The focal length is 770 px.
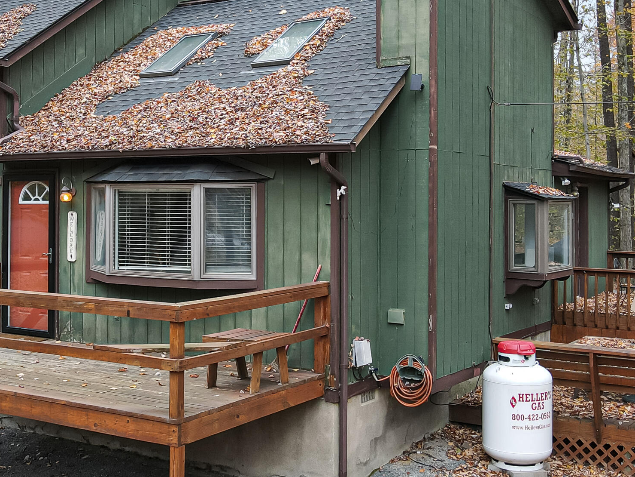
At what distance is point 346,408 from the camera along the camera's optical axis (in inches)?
296

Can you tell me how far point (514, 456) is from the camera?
27.1 ft

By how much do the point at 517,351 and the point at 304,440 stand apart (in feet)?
7.95

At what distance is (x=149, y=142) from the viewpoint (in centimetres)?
785

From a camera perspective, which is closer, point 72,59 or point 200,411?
point 200,411

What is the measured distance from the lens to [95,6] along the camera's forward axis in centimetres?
1007

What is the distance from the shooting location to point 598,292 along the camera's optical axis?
536 inches

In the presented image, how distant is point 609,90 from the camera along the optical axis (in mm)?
21214

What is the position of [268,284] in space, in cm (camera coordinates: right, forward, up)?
(-50, 771, -45)

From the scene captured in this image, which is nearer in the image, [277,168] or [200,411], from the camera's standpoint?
[200,411]

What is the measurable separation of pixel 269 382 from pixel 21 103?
493cm

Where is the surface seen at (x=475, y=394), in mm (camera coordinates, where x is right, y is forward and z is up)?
(2046, 10540, -2036)

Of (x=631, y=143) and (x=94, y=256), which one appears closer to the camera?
(x=94, y=256)

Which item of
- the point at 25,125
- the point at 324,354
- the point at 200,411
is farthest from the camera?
the point at 25,125

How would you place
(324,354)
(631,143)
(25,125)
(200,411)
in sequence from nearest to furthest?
(200,411) < (324,354) < (25,125) < (631,143)

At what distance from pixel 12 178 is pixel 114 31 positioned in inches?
108

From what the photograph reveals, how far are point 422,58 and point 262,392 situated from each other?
375cm

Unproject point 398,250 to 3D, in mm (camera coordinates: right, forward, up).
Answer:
(809, 8071, -112)

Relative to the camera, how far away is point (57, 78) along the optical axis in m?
9.72

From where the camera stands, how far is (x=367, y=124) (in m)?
7.17

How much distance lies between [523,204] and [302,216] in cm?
373

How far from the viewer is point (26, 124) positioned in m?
9.13

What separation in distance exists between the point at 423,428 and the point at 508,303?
2.08 m
